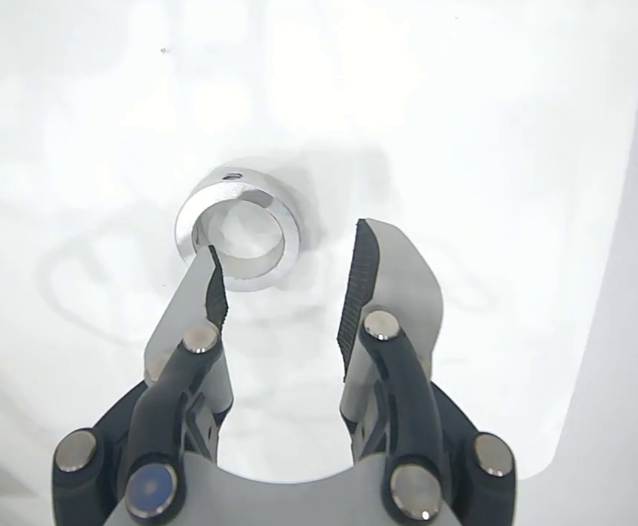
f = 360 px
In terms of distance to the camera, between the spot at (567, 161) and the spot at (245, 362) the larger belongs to the spot at (245, 362).
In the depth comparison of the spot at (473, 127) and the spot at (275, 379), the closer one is the spot at (473, 127).
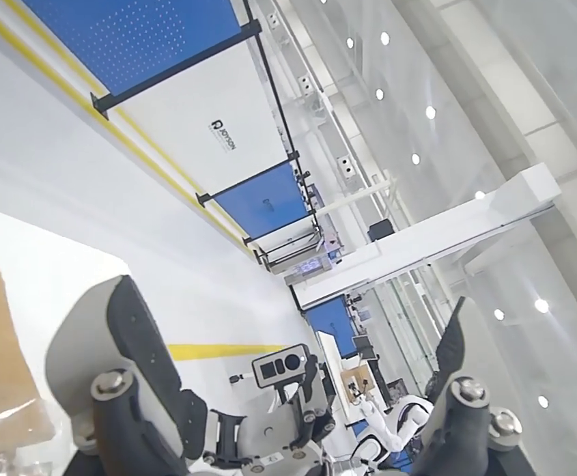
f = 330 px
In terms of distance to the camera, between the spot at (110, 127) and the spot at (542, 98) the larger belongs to the spot at (542, 98).
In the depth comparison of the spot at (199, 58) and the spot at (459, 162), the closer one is the spot at (199, 58).
